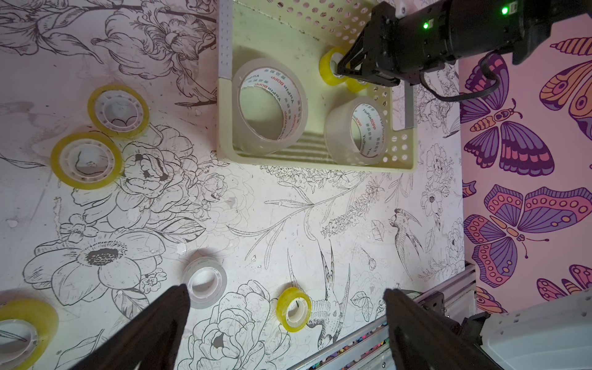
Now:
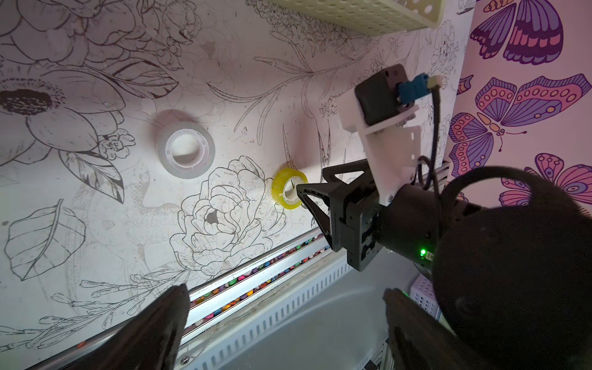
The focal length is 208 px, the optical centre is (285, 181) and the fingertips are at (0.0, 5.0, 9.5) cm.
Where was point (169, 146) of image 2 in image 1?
[191, 281]
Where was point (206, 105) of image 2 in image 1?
[224, 242]
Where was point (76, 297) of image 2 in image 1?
out of view
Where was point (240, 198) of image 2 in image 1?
[246, 320]
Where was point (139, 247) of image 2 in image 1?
out of view
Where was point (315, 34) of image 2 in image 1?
[314, 176]
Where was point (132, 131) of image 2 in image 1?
[166, 269]
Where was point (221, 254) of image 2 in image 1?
out of view
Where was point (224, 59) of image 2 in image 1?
[241, 206]
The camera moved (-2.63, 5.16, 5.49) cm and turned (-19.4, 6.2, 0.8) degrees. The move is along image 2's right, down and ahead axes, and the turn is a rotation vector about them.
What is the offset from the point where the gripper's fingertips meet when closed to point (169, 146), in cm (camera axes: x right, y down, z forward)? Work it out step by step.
Match in image 1: (191, 281)
Lens distortion: small, but non-square pixels can throw off triangulation
Depth ≈ 18.2 cm
Right of the camera ≈ -10.2 cm
Down from the camera ≈ -2.8 cm
From the fingertips = (right, down, depth) - fingertips = (-10.2, -2.8, 18.2) - (0.0, 5.0, 9.5) = (-10.2, -7.8, 8.7) cm
Between the fingers? no
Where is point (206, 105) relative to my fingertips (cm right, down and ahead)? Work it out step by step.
Match in image 1: (224, 242)
Lens distortion: small, but non-square pixels can throw off triangulation
Depth ≈ 19.7 cm
Right of the camera ≈ -7.5 cm
Down from the camera ≈ -6.7 cm
From the fingertips = (right, down, depth) - fingertips = (-7.5, -6.7, 19.7) - (0.0, 5.0, 9.5) = (-7.5, -11.7, 10.2) cm
Between the fingers? no
